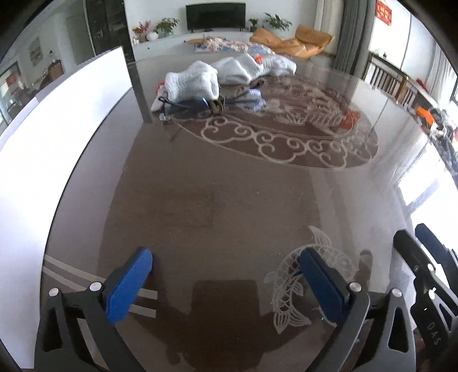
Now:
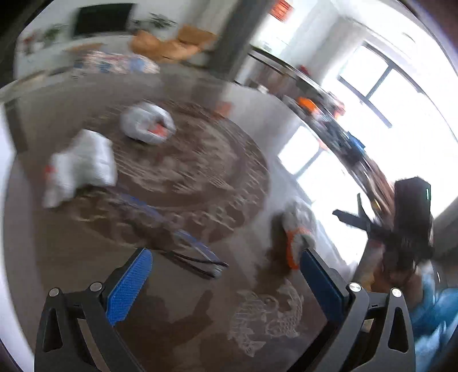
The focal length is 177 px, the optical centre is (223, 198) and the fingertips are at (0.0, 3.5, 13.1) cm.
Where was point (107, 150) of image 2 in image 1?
[213, 74]
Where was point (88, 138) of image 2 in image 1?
[197, 64]
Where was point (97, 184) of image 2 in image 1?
[200, 95]
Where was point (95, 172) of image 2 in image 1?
[199, 84]
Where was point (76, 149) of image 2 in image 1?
[185, 71]
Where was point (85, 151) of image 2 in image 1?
[193, 71]
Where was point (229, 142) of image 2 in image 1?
[340, 107]
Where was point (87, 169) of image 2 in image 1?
[193, 83]
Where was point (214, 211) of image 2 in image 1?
[311, 144]
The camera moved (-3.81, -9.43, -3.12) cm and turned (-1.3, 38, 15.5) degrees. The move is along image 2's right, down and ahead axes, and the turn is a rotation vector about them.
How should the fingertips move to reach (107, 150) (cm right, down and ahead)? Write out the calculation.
Same point in image 1: (213, 74)
Lens distortion: too large to triangulate
Depth by eye ≈ 16.9 cm
Right of the camera ≈ -13.7 cm
Down from the camera ≈ -5.7 cm
Offset = (right, down, depth) - fingertips = (-13.7, -5.7, 16.9) - (0.0, 3.5, 13.1) = (-13.7, -9.2, 3.8) cm
If I closed now, would that point be between the fingertips? no
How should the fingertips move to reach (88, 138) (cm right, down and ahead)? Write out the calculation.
Same point in image 1: (197, 64)
Lens distortion: too large to triangulate
Depth by eye ≈ 16.2 cm
Right of the camera ≈ -17.0 cm
Down from the camera ≈ -7.5 cm
Offset = (right, down, depth) - fingertips = (-17.0, -7.5, 16.2) - (0.0, 3.5, 13.1) = (-17.0, -11.0, 3.1) cm
If I closed now, would that point be between the fingertips? no
